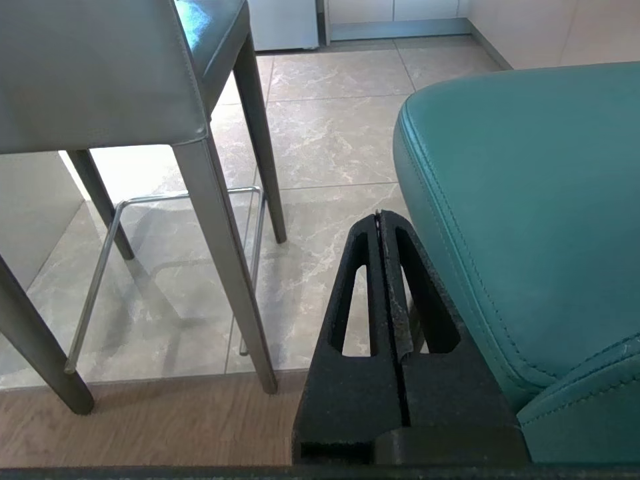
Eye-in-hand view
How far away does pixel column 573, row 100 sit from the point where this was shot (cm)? Approx. 30.6 centimeters
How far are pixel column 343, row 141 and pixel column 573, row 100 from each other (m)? Approx. 1.181 meters
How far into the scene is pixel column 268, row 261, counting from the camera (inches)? Approx. 42.2 inches
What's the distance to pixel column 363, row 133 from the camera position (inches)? Approx. 58.9 inches
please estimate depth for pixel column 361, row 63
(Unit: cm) Approx. 194.7 centimeters
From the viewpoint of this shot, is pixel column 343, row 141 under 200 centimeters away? Yes
